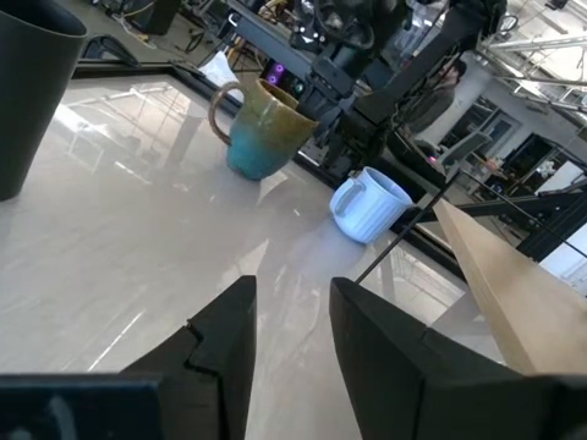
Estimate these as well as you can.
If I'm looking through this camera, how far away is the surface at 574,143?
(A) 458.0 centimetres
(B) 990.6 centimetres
A
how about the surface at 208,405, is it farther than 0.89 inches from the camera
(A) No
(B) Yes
B
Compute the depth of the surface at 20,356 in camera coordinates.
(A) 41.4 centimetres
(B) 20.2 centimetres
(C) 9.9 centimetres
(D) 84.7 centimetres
B
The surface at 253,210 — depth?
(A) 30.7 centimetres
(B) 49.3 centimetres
B
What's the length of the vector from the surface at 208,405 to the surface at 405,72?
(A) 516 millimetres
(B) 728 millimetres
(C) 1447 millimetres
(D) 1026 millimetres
B
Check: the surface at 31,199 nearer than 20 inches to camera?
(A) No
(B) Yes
B
